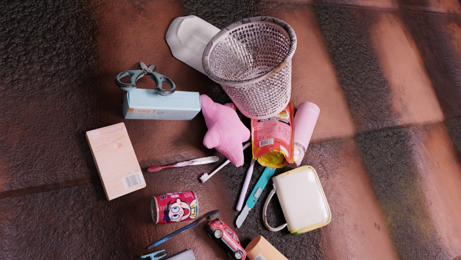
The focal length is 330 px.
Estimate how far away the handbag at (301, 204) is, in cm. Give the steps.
Edge pixels: (262, 217), (325, 196)
Real span: about 17.8 cm
Span in the image = sqrt((325 - 262)^2 + (217 - 196)^2) = 66 px
Distance from the camera = focal length * real span / span in the image = 330 * 17.8 / 66 = 89.0 cm
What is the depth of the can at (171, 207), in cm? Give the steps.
Edge pixels: (150, 210), (198, 203)
Real span: about 10.8 cm
Span in the image = sqrt((198 - 150)^2 + (210 - 203)^2) = 49 px
Distance from the camera = focal length * real span / span in the image = 330 * 10.8 / 49 = 72.7 cm
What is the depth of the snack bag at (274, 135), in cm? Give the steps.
Edge pixels: (288, 103), (289, 164)
Real span: about 16.3 cm
Span in the image = sqrt((289 - 288)^2 + (164 - 103)^2) = 61 px
Distance from the camera = focal length * real span / span in the image = 330 * 16.3 / 61 = 88.2 cm
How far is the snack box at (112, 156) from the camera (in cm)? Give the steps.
Edge pixels: (103, 127), (127, 193)
Real span: about 15.7 cm
Span in the image = sqrt((127 - 103)^2 + (193 - 127)^2) = 70 px
Distance from the camera = focal length * real span / span in the image = 330 * 15.7 / 70 = 74.0 cm
